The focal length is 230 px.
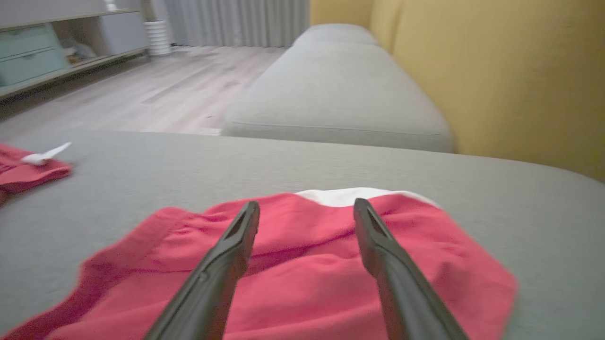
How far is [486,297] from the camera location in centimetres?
16.2

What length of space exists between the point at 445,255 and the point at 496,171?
9.54 inches

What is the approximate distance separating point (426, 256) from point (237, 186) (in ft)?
0.66

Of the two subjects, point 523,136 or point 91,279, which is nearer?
point 91,279

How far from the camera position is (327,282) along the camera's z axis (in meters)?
0.16

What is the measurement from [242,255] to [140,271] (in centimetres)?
14.2

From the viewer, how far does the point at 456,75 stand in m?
0.57

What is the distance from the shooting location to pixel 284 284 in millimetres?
160

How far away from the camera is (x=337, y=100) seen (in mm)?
561

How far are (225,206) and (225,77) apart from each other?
214.1cm

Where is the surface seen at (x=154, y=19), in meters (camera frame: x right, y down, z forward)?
(-1.709, -1.963, 2.600)

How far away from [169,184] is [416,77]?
36.00 inches

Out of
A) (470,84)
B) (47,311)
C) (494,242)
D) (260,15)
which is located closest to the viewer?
(47,311)

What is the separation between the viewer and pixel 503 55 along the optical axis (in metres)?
0.42

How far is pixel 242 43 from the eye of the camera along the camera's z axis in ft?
10.47

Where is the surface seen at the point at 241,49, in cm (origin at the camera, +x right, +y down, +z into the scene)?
(-79.1, -179.8, 297.8)

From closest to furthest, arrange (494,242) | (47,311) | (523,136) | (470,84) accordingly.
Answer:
(47,311) → (494,242) → (523,136) → (470,84)

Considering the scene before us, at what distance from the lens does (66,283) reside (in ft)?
0.59

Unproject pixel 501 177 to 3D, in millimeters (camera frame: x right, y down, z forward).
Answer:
(271, -16, 313)

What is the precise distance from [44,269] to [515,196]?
48.9cm

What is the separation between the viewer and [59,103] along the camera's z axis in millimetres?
1597

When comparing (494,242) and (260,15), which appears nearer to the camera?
(494,242)

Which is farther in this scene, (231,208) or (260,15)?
(260,15)
